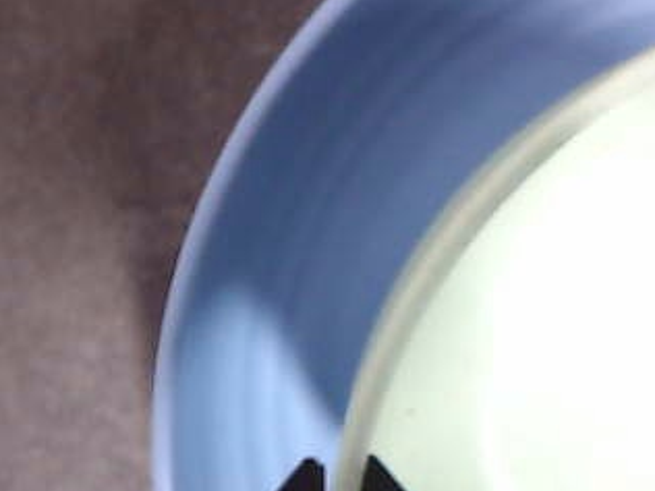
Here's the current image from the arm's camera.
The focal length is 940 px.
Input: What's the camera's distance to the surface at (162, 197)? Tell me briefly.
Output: Roughly 164 mm.
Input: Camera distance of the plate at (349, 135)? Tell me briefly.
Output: Approximately 153 mm.
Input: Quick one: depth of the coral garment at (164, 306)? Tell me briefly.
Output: I can't spot any coral garment.
